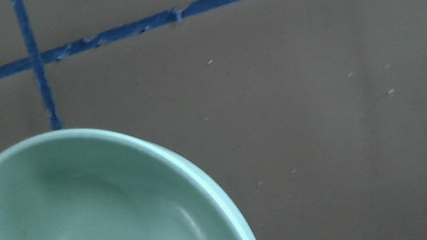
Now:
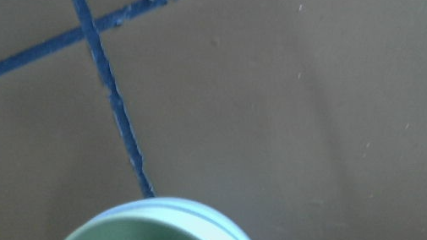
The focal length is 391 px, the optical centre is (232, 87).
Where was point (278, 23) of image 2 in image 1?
[190, 73]
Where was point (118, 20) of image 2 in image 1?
[59, 56]
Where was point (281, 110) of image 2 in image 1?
[187, 146]
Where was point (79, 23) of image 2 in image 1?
[27, 54]
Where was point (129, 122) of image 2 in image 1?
hidden
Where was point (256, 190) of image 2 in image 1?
hidden
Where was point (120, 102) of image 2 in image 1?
[58, 124]
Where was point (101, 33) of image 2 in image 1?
[45, 65]
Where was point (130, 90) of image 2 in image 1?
[66, 115]
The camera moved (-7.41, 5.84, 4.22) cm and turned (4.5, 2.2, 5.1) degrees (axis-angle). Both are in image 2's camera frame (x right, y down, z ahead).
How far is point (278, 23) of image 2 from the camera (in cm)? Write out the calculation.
Same point in image 1: (190, 73)
Lens distortion: small
Without the rotation = (190, 73) rotated by (-4.5, -2.2, -5.1) degrees = (175, 108)
Disparity in x = 175 - 278 = -103 px
Pixels from centre = 175 - 232 = -57 px
Depth = (focal length * move right - pixels from centre * move ahead) / disparity = (391 * (-7.41) - (-57) * 4.22) / (-103) = (-2897.31 - (-240.54)) / (-103) = -2656.77 / (-103) = 25.8 cm
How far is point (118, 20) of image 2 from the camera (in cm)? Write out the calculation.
Same point in image 1: (59, 56)
Lens distortion: small
Without the rotation = (59, 56) rotated by (-4.5, -2.2, -5.1) degrees = (40, 103)
Disparity in y = 103 - 20 = 83 px
Pixels from centre = 103 - 87 = 16 px
Depth = (focal length * move down - pixels from centre * move ahead) / disparity = (391 * 5.84 - 16 * 4.22) / 83 = (2283.44 - 67.52) / 83 = 2215.92 / 83 = 26.7 cm
